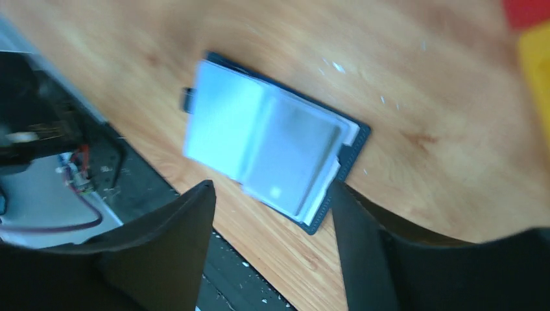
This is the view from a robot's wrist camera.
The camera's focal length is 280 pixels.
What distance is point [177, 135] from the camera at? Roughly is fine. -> 299 mm
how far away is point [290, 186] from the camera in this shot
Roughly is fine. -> 231 mm
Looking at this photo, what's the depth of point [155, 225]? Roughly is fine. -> 86 mm
